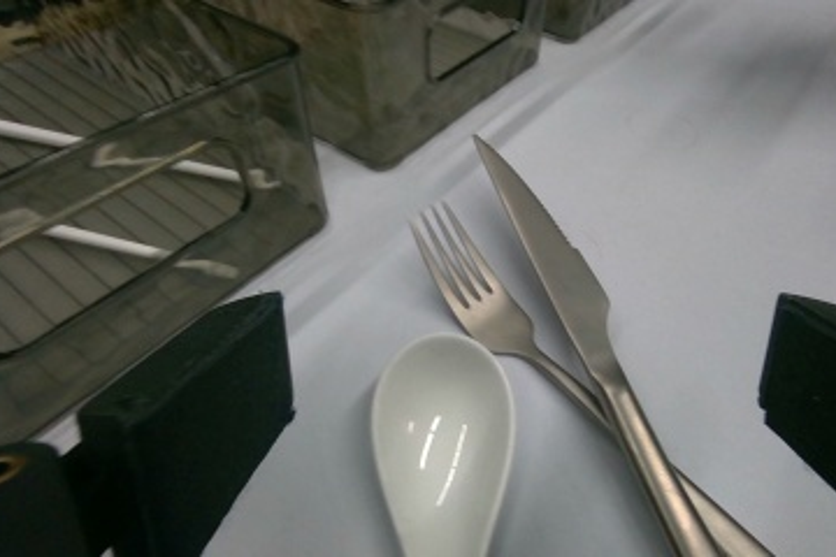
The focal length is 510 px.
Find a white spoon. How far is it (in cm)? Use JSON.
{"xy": [442, 407], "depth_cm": 16.4}
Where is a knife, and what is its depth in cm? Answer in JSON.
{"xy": [577, 295], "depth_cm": 18.3}
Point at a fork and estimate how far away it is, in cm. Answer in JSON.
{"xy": [495, 321], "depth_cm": 19.0}
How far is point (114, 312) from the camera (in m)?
0.153
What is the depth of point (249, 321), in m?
0.076
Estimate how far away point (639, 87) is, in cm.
30.9
